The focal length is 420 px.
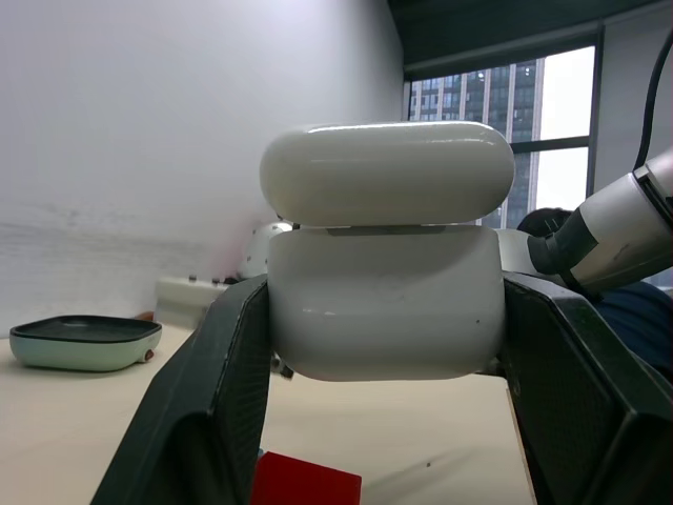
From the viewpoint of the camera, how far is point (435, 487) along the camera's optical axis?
341mm

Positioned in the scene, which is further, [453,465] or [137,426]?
[453,465]

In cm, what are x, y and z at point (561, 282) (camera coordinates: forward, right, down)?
(30.6, 17.4, 2.0)

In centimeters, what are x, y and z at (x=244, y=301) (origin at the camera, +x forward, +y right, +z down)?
(8.3, -1.7, 0.9)

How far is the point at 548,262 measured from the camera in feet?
1.006

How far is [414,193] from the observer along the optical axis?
78 mm

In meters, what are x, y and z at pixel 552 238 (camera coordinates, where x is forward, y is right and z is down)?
(0.319, 0.175, -0.013)

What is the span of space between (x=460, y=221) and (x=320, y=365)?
0.136 ft

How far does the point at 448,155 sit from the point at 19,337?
68.8 cm

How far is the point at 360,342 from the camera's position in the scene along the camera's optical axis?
83 millimetres

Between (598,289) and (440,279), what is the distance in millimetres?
285

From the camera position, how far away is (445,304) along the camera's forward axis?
0.083 meters

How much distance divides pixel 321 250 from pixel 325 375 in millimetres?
26

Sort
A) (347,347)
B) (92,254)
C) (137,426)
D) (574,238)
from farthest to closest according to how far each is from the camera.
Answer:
(92,254), (574,238), (347,347), (137,426)

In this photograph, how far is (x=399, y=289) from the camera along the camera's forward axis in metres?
0.085

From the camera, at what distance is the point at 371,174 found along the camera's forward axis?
7.7cm

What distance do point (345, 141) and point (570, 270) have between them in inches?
11.35

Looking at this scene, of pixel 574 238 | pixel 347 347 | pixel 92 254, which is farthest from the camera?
pixel 92 254

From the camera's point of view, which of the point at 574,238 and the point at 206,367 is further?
the point at 574,238

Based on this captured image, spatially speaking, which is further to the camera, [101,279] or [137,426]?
[101,279]

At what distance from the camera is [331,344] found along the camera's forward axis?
0.083 m

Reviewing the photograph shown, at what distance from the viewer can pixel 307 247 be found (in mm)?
89

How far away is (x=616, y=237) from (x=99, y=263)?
0.954m
